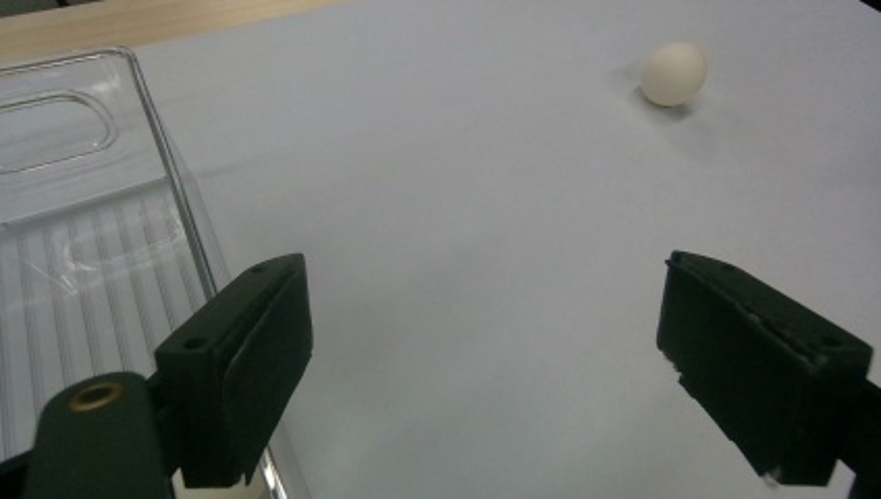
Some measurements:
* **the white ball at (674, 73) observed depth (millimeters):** 282
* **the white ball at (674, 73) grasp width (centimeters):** 3.7
